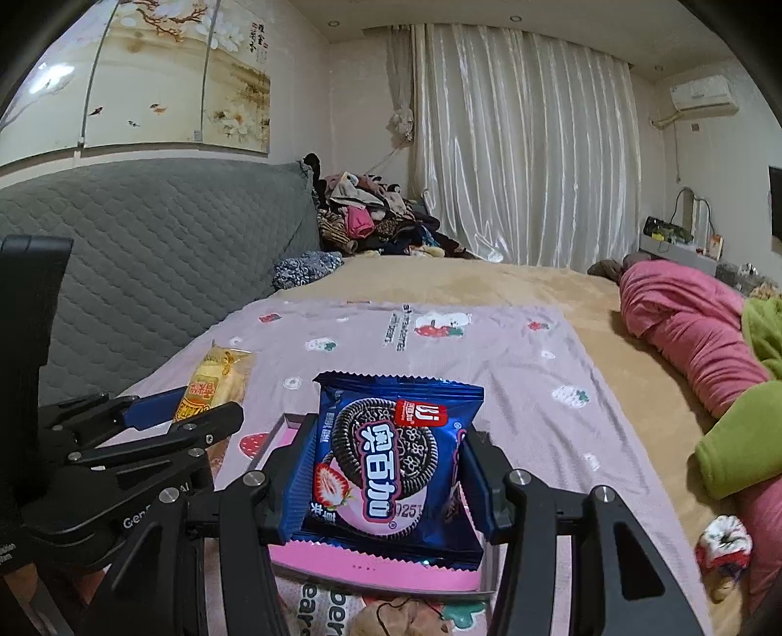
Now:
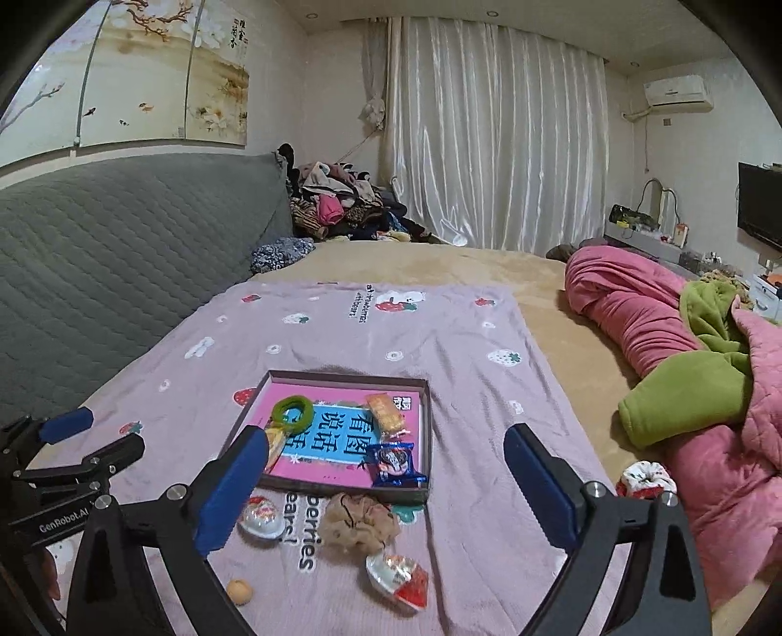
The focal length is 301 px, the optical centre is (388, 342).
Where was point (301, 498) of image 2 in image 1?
[322, 593]
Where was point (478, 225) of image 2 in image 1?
[513, 241]
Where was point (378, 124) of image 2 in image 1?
[406, 134]
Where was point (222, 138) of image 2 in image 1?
[243, 144]
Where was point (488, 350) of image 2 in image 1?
[551, 386]
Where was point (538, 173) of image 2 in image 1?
[572, 186]
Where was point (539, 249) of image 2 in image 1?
[575, 266]
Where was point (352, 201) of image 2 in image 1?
[383, 213]
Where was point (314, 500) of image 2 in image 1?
[339, 597]
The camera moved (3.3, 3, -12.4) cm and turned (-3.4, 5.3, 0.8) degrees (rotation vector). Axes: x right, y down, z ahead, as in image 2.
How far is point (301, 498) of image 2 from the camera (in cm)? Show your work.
Same point in image 1: (322, 593)
Lens distortion: too large to triangulate
Depth by eye ≈ 35.5 cm
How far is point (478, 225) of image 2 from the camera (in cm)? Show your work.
Same point in image 1: (513, 241)
Lens distortion: too large to triangulate
Depth by eye ≈ 240.8 cm
